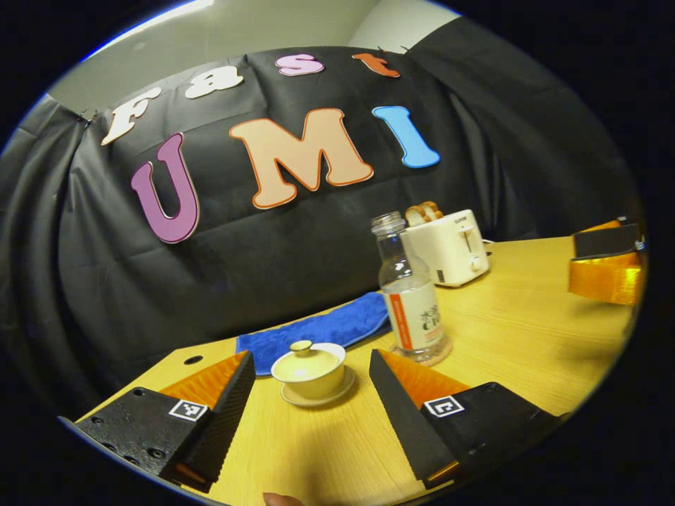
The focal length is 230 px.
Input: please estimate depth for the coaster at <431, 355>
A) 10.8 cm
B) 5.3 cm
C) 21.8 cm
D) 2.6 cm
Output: C) 21.8 cm
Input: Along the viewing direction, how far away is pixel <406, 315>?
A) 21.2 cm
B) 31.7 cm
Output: A) 21.2 cm
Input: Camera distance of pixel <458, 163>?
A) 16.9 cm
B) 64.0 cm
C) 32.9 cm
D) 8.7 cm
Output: B) 64.0 cm
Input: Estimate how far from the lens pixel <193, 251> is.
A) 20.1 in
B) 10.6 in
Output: A) 20.1 in
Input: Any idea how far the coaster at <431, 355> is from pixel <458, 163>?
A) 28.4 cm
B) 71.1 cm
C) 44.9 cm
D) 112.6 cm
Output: B) 71.1 cm
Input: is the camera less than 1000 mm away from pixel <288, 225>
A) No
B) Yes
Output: B) Yes
